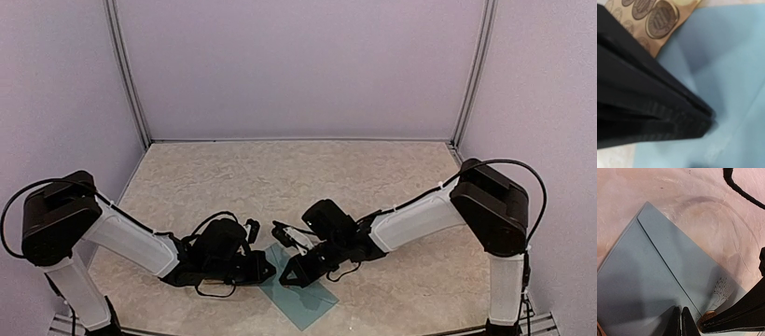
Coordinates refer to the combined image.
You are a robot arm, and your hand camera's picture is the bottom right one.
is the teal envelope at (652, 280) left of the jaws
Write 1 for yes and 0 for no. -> 1
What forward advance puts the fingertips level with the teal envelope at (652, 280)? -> The axial distance from the jaws to the teal envelope at (652, 280) is 0.3 in.
